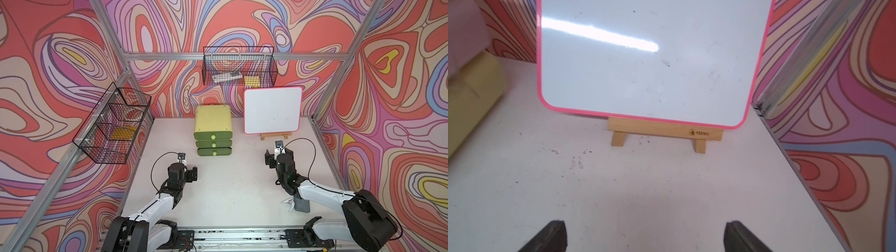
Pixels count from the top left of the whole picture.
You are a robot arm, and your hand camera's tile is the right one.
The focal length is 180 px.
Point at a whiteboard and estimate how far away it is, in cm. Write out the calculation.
Location: (650, 47)
Edges: (537, 48), (761, 48)
Size in the image = 761 - 537 = 224 px
Real size ~ 34.9 cm
Depth = focal length * real size / size in the image = 180 * 34.9 / 224 = 28.0 cm
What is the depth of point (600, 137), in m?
0.31
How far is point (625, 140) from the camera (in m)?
0.32
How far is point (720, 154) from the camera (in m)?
0.34
